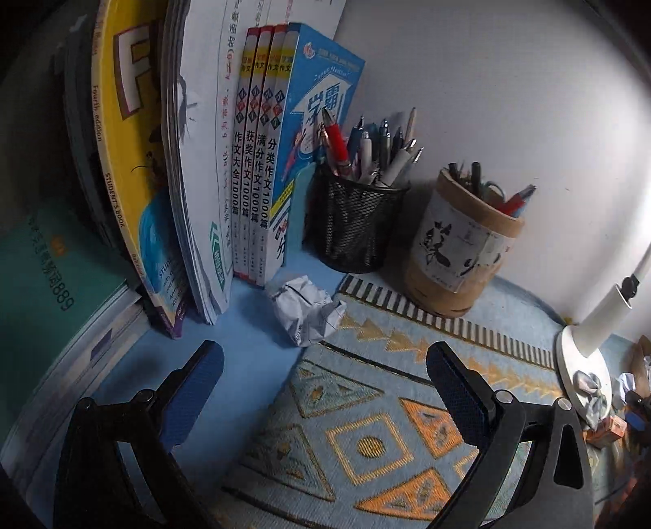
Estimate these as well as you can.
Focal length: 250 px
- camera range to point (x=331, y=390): 162mm
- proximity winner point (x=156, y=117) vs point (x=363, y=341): Point (x=156, y=117)
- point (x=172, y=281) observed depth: 158mm
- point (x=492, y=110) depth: 172mm
